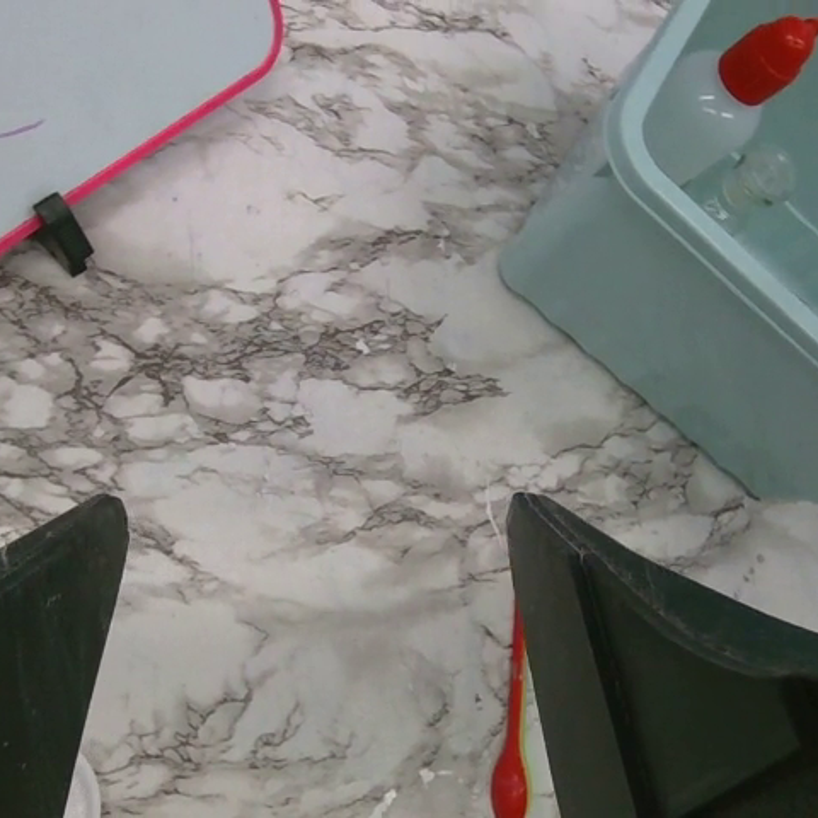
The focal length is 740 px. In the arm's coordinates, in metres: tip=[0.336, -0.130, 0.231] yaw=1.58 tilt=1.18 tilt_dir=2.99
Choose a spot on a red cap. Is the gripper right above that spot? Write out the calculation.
Red cap: pixel (767, 55)
Going straight down, the gripper lands at: (173, 578)
Offset right in the picture ≈ 0.255 m
Offset up in the picture ≈ 0.251 m
Picture right, in the arm's axes = (cos(yaw), sin(yaw)) = (cos(1.58), sin(1.58)) = (-0.009, 1.000)
Picture up, in the arm's axes = (-sin(yaw), cos(yaw)) = (-1.000, -0.009)
Move = offset right × picture right + offset up × picture up = 0.255 × (-0.009, 1.000) + 0.251 × (-1.000, -0.009) = (-0.253, 0.253) m
Target = tip + move = (0.336, -0.130) + (-0.253, 0.253) = (0.083, 0.123) m
Distance to move = √((-0.253)² + 0.253²) = 0.358 m
Lined up (within 0.02 m)? 0.358 ≥ 0.02, so no
